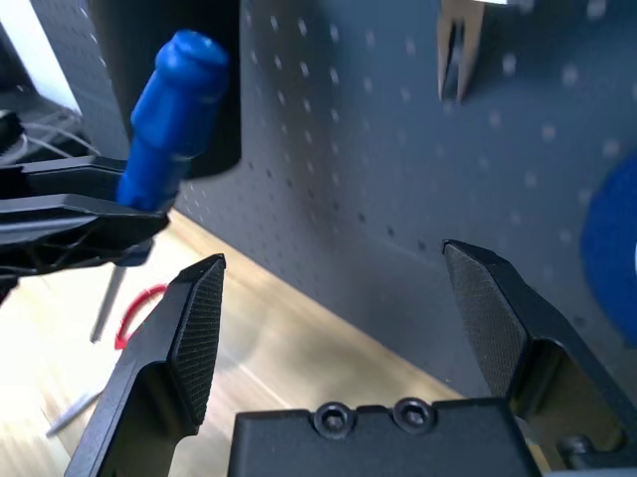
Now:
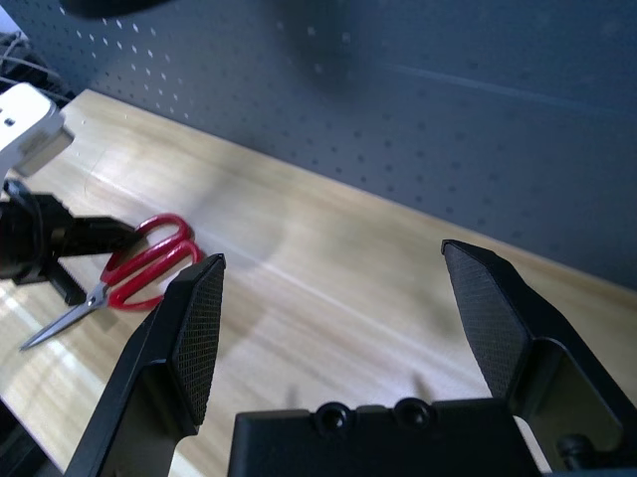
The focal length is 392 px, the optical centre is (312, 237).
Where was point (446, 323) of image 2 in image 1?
hidden
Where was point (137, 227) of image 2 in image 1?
[134, 306]
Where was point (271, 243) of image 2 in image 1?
[247, 345]
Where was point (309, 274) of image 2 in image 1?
[274, 380]
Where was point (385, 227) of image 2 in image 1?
[349, 350]
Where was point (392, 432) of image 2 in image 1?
on the gripper
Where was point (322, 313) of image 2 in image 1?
hidden
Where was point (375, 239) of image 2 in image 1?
[338, 360]
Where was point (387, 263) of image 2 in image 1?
[345, 384]
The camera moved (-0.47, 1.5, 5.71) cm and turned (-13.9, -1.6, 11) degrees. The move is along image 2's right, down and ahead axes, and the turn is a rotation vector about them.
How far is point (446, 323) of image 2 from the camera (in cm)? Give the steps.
Match in image 1: hidden, so can't triangulate
Depth by eye ≈ 28.3 cm
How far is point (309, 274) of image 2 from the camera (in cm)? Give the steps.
Match in image 1: (274, 380)
Lens distortion: small
Without the rotation = (274, 380) rotated by (13.9, 1.6, -11) degrees = (304, 283)
Parallax in y = 283 - 274 = 9 px, too small to triangulate
Depth by eye ≈ 31.7 cm
